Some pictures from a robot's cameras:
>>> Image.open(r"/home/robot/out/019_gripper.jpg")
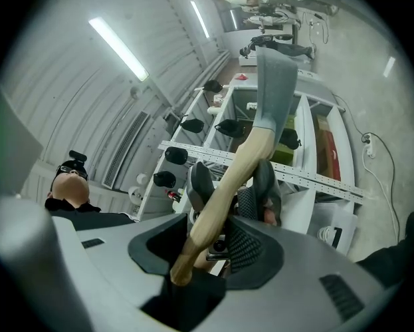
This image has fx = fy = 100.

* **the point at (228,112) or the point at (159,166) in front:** point at (159,166)
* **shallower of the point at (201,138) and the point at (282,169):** point at (282,169)
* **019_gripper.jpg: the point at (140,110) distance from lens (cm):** 151.4
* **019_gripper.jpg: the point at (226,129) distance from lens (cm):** 84.2
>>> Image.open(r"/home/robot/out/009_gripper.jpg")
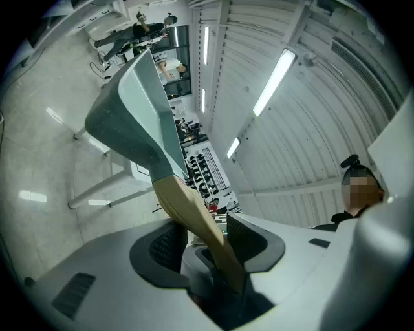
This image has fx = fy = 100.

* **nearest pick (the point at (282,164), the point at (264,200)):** point at (282,164)
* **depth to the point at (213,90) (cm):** 329.6
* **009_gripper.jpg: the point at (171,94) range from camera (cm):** 429.8
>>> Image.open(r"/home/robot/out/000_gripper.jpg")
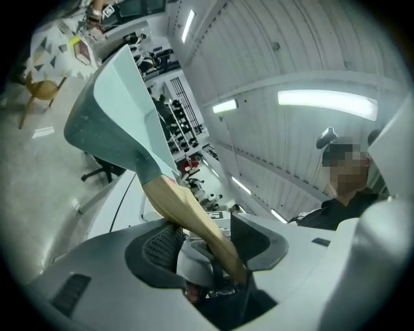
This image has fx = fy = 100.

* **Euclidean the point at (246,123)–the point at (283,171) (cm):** 163.3
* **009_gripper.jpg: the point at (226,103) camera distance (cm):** 313.5
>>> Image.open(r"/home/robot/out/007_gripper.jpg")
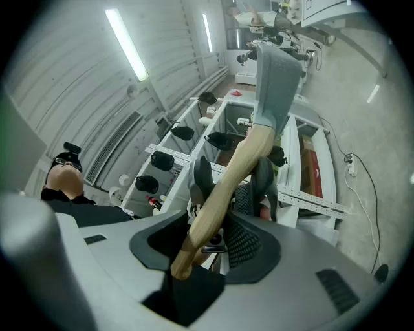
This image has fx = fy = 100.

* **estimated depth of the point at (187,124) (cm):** 135.5
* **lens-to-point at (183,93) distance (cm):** 236.7
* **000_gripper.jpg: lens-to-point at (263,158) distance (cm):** 265.9
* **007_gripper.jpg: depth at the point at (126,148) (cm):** 131.4
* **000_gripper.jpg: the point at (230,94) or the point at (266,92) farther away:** point at (230,94)
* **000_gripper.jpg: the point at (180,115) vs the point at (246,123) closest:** point at (246,123)
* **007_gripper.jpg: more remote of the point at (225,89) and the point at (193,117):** point at (225,89)
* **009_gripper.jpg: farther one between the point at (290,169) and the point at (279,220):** point at (279,220)
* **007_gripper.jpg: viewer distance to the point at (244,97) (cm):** 125.6
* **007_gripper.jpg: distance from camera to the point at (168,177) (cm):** 124.5
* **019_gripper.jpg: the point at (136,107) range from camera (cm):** 144.3
